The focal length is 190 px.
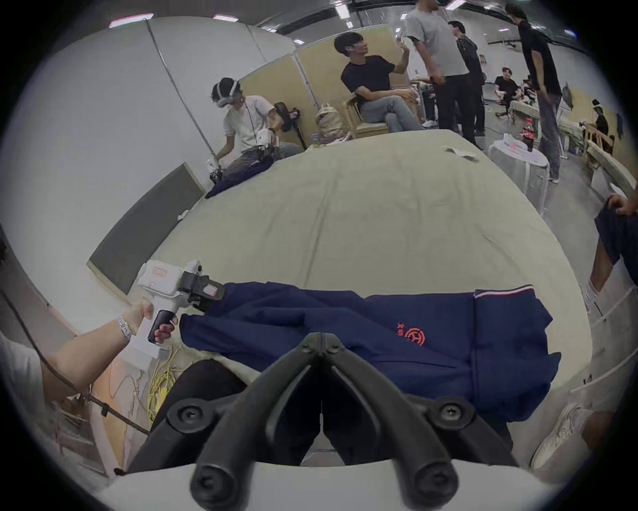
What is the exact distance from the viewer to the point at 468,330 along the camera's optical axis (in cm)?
17.8

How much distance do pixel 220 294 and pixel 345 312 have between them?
215 millimetres

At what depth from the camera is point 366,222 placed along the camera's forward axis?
427 millimetres

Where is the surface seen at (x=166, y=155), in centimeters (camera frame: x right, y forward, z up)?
(-135.9, 116.8, 89.2)

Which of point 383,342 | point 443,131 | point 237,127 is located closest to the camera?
point 383,342

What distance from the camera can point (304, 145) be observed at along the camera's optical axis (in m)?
1.906

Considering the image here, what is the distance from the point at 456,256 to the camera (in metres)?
0.283

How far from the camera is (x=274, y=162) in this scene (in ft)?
3.931

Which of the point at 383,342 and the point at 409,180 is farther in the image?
the point at 409,180

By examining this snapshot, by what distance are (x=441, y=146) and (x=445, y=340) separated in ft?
2.565

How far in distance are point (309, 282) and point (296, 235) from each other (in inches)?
6.43

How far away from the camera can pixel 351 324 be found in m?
0.226

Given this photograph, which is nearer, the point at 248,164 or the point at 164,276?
the point at 164,276

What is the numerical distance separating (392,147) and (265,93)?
180.5 centimetres

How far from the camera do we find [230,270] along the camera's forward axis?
0.495 meters

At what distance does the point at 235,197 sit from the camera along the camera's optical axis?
971 millimetres

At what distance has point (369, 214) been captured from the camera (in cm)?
44.1

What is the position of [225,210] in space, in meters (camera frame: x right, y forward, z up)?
(-0.476, 0.875, 0.232)

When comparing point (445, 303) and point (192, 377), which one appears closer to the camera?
point (445, 303)

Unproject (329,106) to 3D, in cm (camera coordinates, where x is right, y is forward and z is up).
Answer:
(10.8, 155.7, 153.1)

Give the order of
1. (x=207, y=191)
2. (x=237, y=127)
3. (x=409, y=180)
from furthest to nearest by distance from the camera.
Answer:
(x=207, y=191)
(x=237, y=127)
(x=409, y=180)

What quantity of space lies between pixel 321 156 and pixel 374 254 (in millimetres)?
743

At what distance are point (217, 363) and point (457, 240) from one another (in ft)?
1.735
